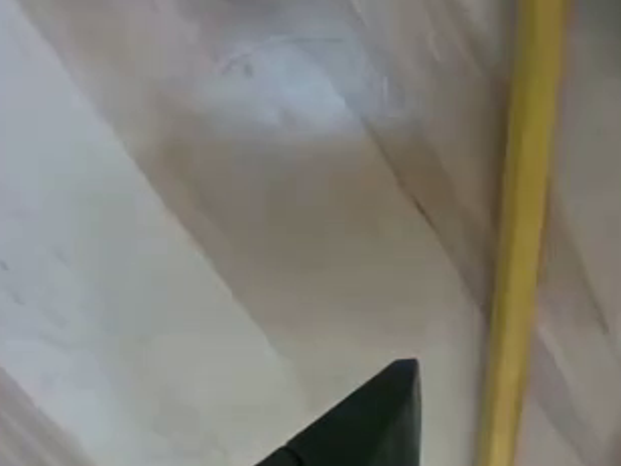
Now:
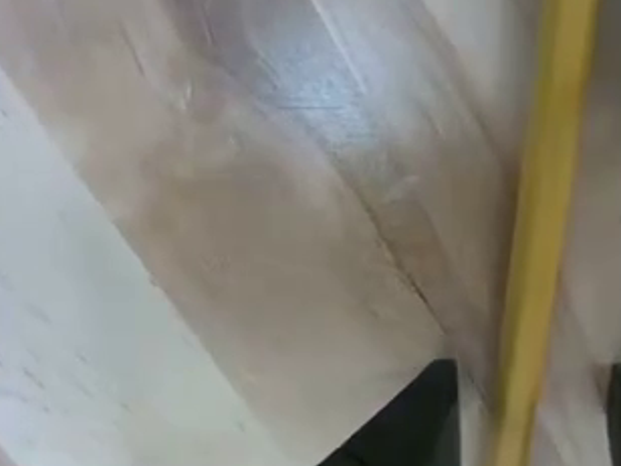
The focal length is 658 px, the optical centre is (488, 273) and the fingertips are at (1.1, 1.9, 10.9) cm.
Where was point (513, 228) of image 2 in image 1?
[503, 145]
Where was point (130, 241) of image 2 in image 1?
[146, 172]
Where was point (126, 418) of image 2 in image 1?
[148, 354]
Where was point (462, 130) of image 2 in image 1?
[456, 54]
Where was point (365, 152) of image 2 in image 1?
[368, 79]
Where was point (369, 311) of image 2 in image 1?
[377, 231]
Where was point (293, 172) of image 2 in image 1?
[300, 100]
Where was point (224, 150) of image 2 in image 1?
[235, 82]
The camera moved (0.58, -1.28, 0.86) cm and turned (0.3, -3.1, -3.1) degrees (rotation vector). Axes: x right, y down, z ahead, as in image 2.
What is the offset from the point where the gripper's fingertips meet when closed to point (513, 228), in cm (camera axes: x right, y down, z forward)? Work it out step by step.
In image 1: (503, 145)
Lens distortion: small
With the camera's turn undone = (503, 145) rotated by (-0.3, 3.1, 3.1) degrees = (545, 150)
Shift in y = 150 - 228 = -78 px
Pixels from centre = 150 - 273 = -123 px
Depth = (focal length * move down - pixels from centre * move ahead) / shift = (658 * (-1.28) - (-123) * 0.86) / (-78) = (-842.24 - (-105.78)) / (-78) = -736.46 / (-78) = 9.4 cm
Right of the camera = (x - centre x) * depth / focal length = (513 - 488) * 9.4 / 658 = 0.4 cm
Down from the camera = (y - centre y) * depth / focal length = (228 - 273) * 9.4 / 658 = -0.6 cm
From the fingertips = (right, down, depth) - fingertips = (0.4, -0.6, 9.4) - (1.1, 1.9, 10.9) = (-0.7, -2.5, -1.5) cm
If I closed now, would that point be between the fingertips? no
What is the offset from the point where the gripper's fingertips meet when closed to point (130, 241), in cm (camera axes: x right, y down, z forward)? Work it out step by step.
In image 1: (146, 172)
Lens distortion: small
With the camera's turn undone = (146, 172) rotated by (-0.3, 3.1, 3.1) degrees = (196, 161)
Shift in y = 161 - 241 = -80 px
Pixels from centre = 161 - 273 = -112 px
Depth = (focal length * move down - pixels from centre * move ahead) / shift = (658 * (-1.28) - (-112) * 0.86) / (-80) = (-842.24 - (-96.32)) / (-80) = -745.92 / (-80) = 9.3 cm
Right of the camera = (x - centre x) * depth / focal length = (130 - 488) * 9.3 / 658 = -5.1 cm
Down from the camera = (y - centre y) * depth / focal length = (241 - 273) * 9.3 / 658 = -0.5 cm
From the fingertips = (right, down, depth) - fingertips = (-5.1, -0.5, 9.3) - (1.1, 1.9, 10.9) = (-6.2, -2.4, -1.6) cm
If I closed now, would that point be between the fingertips? no
